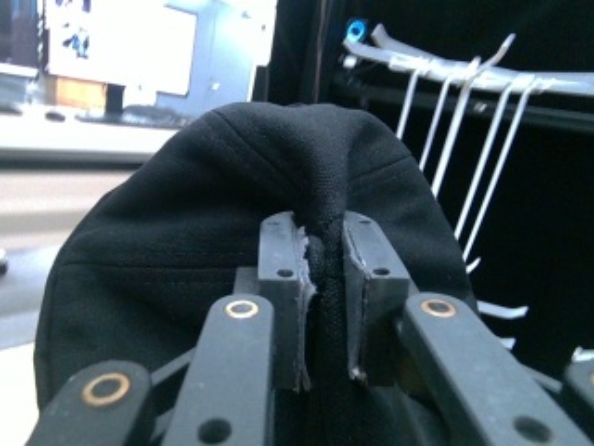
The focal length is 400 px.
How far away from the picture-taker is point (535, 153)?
43.11 inches

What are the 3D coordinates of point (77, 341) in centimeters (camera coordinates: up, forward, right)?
(-3.7, 12.1, -6.8)

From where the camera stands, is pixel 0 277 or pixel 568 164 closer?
pixel 568 164

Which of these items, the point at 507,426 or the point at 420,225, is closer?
the point at 507,426

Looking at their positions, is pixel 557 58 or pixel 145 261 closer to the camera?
pixel 145 261

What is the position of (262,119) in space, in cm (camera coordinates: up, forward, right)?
(3.6, 14.0, -1.2)

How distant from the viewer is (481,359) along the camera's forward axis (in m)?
0.065

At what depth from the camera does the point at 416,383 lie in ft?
0.249

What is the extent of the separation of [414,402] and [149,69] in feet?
6.315

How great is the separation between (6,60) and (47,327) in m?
1.980

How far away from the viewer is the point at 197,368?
0.203 feet

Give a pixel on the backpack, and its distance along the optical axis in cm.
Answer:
[186,242], 13.2 cm

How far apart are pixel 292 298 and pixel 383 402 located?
0.108 ft

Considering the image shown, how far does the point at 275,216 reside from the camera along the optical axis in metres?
0.134

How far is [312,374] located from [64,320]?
3.27 inches

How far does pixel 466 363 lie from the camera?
64 millimetres

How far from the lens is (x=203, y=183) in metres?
0.139

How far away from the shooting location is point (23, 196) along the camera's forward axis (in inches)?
48.97
